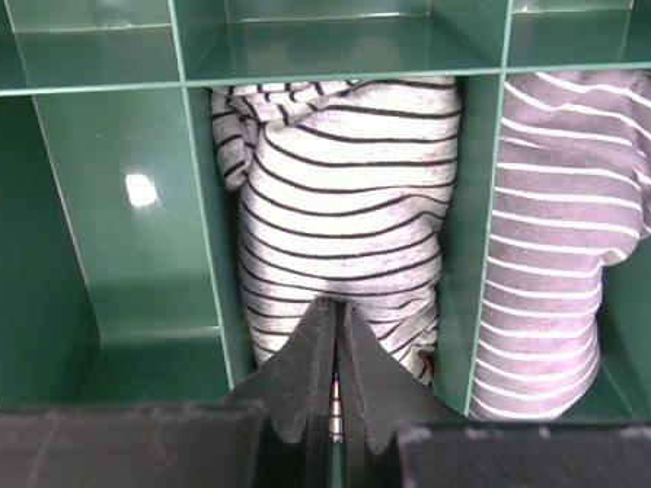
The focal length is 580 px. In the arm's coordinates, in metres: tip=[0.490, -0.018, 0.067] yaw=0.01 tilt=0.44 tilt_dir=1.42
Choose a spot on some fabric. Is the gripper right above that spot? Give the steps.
Fabric: at (340, 166)
Where the gripper would land: (325, 229)
Offset right in the picture ≈ 0.000 m
Offset up in the picture ≈ 0.041 m
Picture right, in the arm's axes = (cos(yaw), sin(yaw)) = (cos(0.01), sin(0.01)) = (1.000, 0.010)
Picture up, in the arm's axes = (-sin(yaw), cos(yaw)) = (-0.010, 1.000)
Move = offset right × picture right + offset up × picture up = 0.000 × (1.000, 0.010) + 0.041 × (-0.010, 1.000) = (0.000, 0.041) m
New position = tip + move = (0.490, -0.018) + (0.000, 0.041) = (0.490, 0.023) m
Distance to move = √(0.000² + 0.041²) = 0.041 m
Lined up (within 0.02 m)? 0.041 ≥ 0.02, so no
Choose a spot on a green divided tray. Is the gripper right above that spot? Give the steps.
Green divided tray: at (53, 25)
Where the gripper would land: (325, 229)
Offset right in the picture ≈ -0.075 m
Offset up in the picture ≈ 0.067 m
Picture right, in the arm's axes = (cos(yaw), sin(yaw)) = (cos(0.01), sin(0.01)) = (1.000, 0.010)
Picture up, in the arm's axes = (-sin(yaw), cos(yaw)) = (-0.010, 1.000)
Move = offset right × picture right + offset up × picture up = -0.075 × (1.000, 0.010) + 0.067 × (-0.010, 1.000) = (-0.076, 0.066) m
New position = tip + move = (0.490, -0.018) + (-0.076, 0.066) = (0.414, 0.048) m
Distance to move = √((-0.076)² + 0.066²) = 0.101 m
Lined up (within 0.02 m)? 0.101 ≥ 0.02, so no
